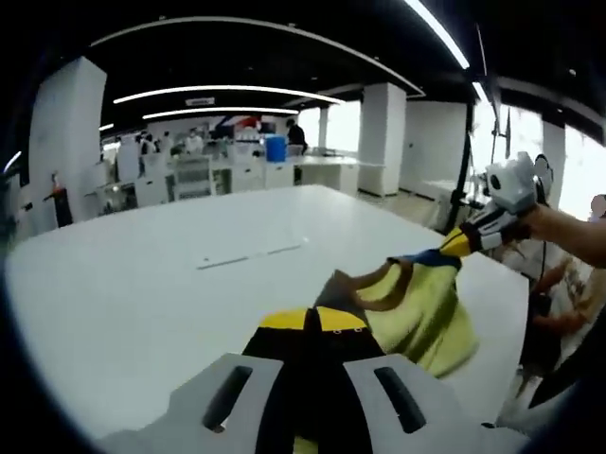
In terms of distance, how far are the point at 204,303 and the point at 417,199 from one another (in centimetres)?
477.6

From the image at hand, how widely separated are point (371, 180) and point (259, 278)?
164.33 inches

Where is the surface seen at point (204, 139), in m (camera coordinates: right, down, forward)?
(-3.133, -2.473, 4.959)

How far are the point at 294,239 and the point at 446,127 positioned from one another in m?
4.82

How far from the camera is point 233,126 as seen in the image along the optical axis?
17.084 ft

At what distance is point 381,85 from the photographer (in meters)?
3.50

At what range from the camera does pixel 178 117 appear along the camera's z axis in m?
4.58

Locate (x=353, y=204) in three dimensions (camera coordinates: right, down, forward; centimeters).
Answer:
(18.7, -8.3, 87.6)

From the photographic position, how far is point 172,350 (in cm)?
19.5

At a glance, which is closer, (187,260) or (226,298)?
(226,298)

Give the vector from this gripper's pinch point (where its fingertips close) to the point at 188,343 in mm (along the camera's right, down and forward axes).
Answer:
(-178, 127, 91)

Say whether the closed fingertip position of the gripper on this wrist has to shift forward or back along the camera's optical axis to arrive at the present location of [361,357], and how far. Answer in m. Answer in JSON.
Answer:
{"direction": "back", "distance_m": 0.064}

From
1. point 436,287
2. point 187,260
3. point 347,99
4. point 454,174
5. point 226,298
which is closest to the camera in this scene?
point 436,287

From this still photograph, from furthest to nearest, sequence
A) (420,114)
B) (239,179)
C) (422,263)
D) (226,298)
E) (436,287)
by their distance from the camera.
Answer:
(420,114)
(239,179)
(226,298)
(422,263)
(436,287)

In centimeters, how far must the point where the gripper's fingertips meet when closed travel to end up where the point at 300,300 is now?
22.9

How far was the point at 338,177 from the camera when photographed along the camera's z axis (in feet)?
9.94

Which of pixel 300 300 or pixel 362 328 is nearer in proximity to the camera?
pixel 362 328

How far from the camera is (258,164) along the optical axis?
2.30 m

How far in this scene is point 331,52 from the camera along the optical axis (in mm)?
2559

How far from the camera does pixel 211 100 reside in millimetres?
4710

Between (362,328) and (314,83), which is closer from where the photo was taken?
(362,328)

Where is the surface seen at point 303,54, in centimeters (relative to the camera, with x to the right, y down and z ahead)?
(-14.3, -307.6, 269.4)

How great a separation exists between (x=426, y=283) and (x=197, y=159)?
2223 millimetres

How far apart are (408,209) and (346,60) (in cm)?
309.8

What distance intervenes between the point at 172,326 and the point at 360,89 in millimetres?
5476

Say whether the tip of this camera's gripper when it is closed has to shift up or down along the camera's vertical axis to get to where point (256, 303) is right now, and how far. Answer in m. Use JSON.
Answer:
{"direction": "down", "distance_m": 0.088}

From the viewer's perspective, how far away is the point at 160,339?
0.20 metres
